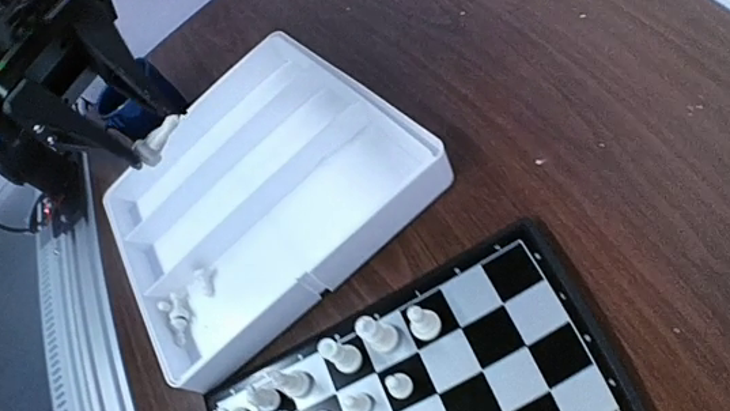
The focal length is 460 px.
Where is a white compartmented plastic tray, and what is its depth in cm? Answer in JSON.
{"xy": [290, 173], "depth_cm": 39.4}
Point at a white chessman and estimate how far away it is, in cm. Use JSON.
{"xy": [344, 357], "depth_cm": 30.4}
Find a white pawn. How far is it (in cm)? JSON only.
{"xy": [426, 325], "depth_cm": 28.9}
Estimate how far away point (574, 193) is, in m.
0.29
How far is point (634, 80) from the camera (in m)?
0.30
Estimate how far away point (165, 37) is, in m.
0.67
